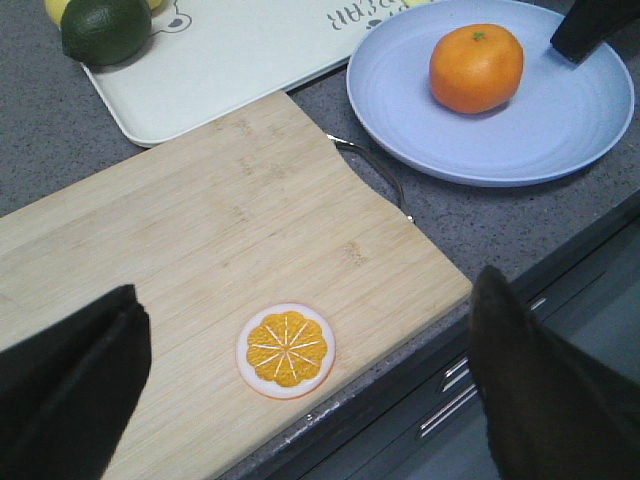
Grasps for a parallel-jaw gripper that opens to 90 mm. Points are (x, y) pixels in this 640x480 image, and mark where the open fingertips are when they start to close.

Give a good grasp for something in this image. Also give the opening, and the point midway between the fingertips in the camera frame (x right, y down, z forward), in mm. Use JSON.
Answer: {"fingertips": [[419, 64], [531, 82]], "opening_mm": 90, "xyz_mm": [125, -118, 404]}

